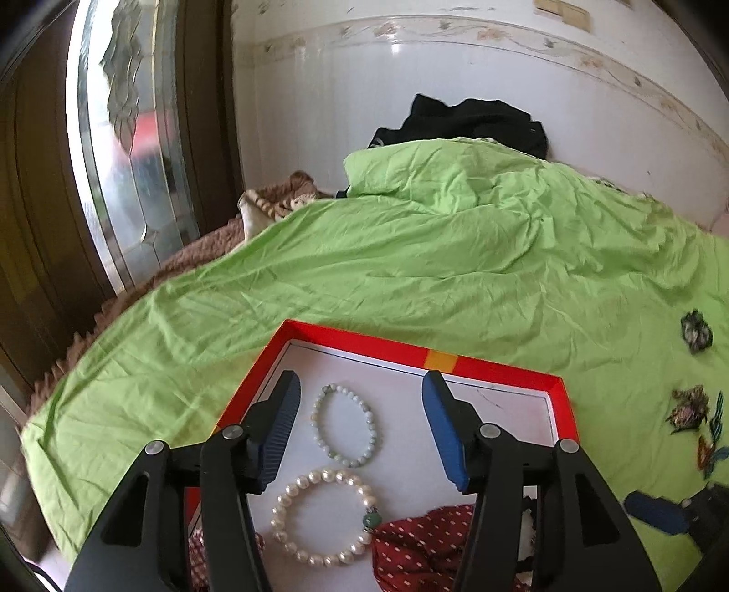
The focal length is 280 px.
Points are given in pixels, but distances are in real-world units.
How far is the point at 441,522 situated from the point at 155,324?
0.329m

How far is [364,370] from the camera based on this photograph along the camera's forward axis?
0.233 m

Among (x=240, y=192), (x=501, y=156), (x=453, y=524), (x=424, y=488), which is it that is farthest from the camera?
(x=240, y=192)

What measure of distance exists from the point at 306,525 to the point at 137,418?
17.3cm

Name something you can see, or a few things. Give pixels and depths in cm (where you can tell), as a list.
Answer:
- red-rimmed tray (365, 343): 23.5 cm
- glass door (132, 160)
- pale bead bracelet (345, 426)
- bunched green duvet (479, 182): 44.8 cm
- pearl bracelet (324, 517)

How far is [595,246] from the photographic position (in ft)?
1.204

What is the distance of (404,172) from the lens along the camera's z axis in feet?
1.595

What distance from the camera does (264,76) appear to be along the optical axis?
0.689 metres

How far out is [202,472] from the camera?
5.5 cm

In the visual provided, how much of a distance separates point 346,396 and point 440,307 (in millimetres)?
162

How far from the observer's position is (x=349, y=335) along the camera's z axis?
0.234 metres

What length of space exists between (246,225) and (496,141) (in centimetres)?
51.8

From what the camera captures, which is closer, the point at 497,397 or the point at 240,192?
the point at 497,397

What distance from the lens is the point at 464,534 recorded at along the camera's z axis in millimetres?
106

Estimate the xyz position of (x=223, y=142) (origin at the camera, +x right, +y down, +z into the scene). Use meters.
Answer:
(-0.478, -0.558, 0.757)

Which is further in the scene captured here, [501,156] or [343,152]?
[343,152]

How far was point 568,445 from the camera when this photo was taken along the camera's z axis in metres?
0.061

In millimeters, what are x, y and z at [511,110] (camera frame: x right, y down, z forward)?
(368, -479, 495)
